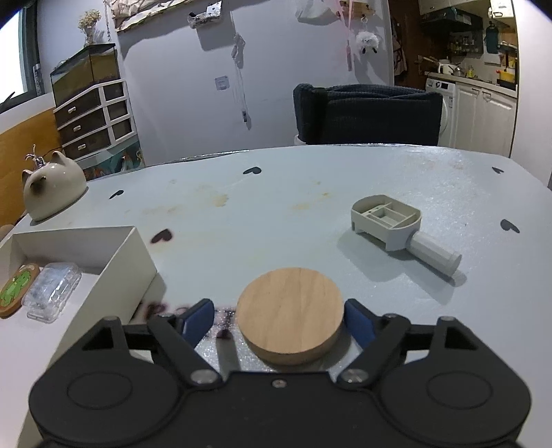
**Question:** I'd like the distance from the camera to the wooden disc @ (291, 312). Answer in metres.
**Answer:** about 0.128 m

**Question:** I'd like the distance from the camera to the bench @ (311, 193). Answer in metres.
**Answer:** about 0.300 m

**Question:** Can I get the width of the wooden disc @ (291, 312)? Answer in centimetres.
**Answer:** about 5.6 cm

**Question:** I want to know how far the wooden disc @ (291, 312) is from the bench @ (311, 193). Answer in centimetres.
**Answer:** about 19.7 cm

